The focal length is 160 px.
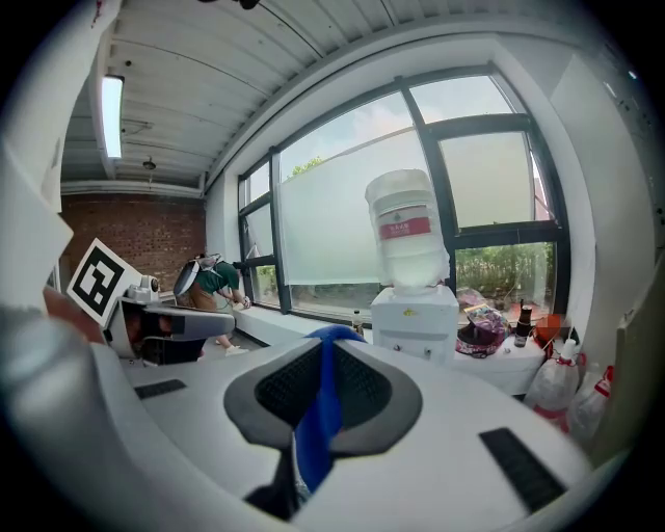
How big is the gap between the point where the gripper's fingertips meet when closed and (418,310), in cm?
48.1

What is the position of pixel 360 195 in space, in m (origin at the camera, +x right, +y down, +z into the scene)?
(0.254, -0.598, 1.303)

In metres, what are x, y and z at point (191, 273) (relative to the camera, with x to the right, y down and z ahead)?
(-1.580, 0.110, 1.444)

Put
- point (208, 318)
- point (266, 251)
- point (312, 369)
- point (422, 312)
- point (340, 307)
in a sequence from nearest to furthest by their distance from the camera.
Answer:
point (312, 369), point (208, 318), point (422, 312), point (340, 307), point (266, 251)

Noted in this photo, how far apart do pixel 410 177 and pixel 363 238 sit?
851 mm

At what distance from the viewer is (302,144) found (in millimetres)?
1614

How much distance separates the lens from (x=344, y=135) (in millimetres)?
1314

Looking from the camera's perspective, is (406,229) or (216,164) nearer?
(406,229)

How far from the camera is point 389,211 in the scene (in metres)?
0.54

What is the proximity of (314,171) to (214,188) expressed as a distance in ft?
7.16

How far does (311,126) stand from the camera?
146.6 centimetres

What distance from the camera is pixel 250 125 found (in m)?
1.43

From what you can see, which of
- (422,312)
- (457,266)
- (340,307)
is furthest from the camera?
(340,307)

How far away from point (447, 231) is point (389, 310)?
0.78m

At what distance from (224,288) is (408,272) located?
2.18m

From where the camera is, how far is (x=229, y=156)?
185.9 centimetres

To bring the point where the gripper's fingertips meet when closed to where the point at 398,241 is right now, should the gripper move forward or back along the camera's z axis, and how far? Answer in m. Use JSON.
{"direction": "forward", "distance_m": 0.424}

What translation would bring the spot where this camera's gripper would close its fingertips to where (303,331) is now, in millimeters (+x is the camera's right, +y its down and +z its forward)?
(-237, 559, 1237)

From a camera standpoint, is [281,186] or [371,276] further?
[281,186]

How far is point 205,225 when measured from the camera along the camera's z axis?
273.9 centimetres

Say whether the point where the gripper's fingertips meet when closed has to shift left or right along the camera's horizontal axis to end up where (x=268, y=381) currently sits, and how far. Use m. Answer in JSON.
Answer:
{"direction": "left", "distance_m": 0.020}

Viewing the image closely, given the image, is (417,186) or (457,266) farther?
(457,266)

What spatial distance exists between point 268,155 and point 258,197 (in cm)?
61.4

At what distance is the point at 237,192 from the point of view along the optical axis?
2290mm

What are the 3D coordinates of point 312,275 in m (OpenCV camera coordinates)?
(-0.204, 0.128, 1.694)

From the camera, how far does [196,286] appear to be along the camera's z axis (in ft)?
4.95

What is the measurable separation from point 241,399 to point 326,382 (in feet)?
0.24
